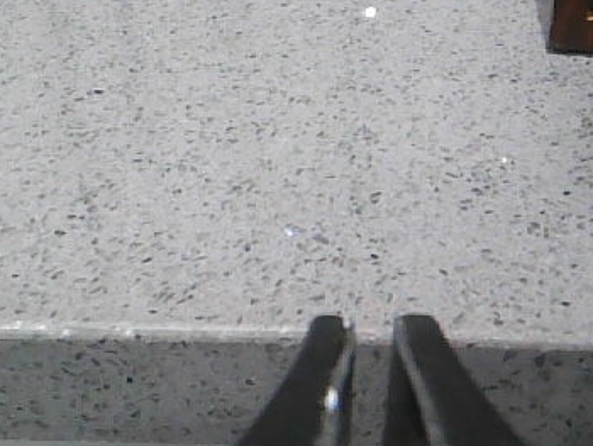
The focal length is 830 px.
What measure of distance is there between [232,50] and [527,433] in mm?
164

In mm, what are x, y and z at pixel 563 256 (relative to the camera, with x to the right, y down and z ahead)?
(66, 9, 204)

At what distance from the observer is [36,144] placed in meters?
0.256

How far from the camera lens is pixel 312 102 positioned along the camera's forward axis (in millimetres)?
265

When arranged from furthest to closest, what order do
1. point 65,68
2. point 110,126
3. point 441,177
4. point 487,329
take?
point 65,68, point 110,126, point 441,177, point 487,329

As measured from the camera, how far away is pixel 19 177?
24.4 cm

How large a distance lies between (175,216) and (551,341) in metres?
0.102

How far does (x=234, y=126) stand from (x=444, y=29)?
9.3 cm

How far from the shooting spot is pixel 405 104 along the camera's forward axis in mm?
260

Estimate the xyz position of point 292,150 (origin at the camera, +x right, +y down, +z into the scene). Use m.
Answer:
(-0.001, -0.021, 0.246)

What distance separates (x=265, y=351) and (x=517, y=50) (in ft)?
0.492

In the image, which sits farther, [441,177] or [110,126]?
[110,126]

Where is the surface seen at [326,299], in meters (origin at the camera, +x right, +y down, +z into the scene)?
(0.007, 0.018, 0.200)

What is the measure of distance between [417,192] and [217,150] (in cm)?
6.2

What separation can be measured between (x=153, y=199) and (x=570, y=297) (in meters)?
0.112

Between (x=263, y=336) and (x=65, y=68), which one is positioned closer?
(x=263, y=336)

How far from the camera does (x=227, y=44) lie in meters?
0.297

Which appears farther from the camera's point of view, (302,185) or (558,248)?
(302,185)

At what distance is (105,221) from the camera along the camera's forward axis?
227mm

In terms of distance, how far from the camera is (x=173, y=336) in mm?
197

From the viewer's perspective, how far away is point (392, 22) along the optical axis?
0.303 m

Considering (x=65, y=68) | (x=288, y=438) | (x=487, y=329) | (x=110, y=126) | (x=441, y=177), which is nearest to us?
(x=288, y=438)

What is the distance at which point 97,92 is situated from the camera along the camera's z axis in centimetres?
27.7
